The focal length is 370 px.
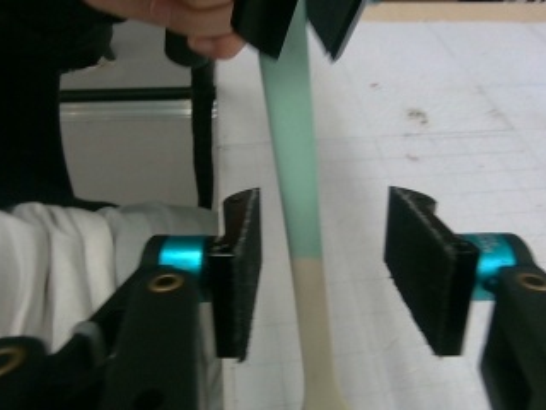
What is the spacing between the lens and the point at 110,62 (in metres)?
1.602

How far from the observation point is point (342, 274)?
0.215 m

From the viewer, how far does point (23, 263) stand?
0.806 ft

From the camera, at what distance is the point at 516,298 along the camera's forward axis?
6.2 cm

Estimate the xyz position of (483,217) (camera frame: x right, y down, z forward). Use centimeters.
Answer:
(14.2, 0.9, 24.4)

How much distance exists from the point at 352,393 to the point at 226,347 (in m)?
0.119

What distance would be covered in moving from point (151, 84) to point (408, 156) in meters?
1.423

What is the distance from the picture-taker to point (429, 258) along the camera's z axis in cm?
8.5

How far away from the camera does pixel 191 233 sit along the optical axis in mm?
327

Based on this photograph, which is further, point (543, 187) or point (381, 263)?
point (543, 187)

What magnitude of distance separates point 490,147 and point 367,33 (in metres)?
0.199

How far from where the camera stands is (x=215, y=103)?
1.055 feet

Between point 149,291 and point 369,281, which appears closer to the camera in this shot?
point 149,291

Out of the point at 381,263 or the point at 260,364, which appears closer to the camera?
the point at 260,364

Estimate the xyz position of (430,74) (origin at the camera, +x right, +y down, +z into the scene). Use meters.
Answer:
(0.156, -0.128, 0.358)

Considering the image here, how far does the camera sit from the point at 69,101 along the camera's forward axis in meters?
1.411

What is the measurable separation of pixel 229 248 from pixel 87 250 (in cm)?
24.8

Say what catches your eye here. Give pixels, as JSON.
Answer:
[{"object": "handle", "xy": [292, 171]}]
